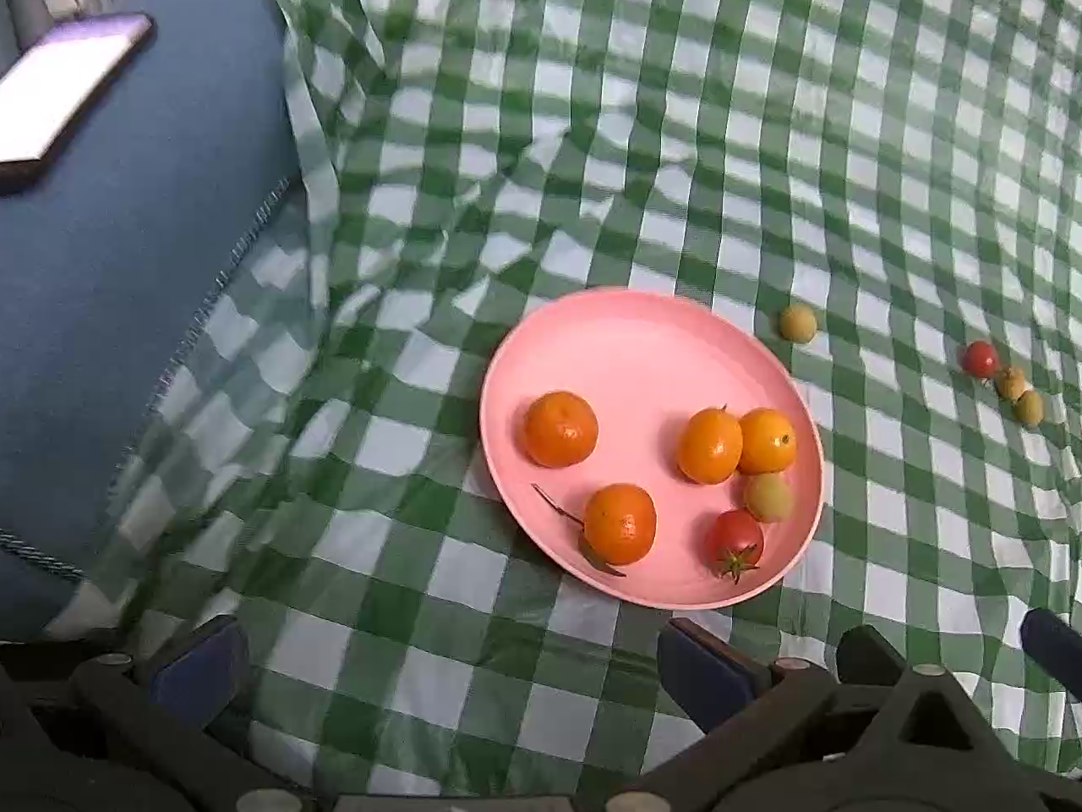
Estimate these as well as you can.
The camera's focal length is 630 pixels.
For the sentence 'the pink plate at (649, 361) is ___ than the red tomato at (734, 545)', which word would give a correct statement, bigger or smaller?
bigger
Imagine arms parked at each side of the frame. Which arm, right or left, would need to stretch less to reach the green checked cloth at (879, 117)?
right
Which should you avoid if you want the larger object, the red tomato at (734, 545) or the pink plate at (649, 361)?
the red tomato
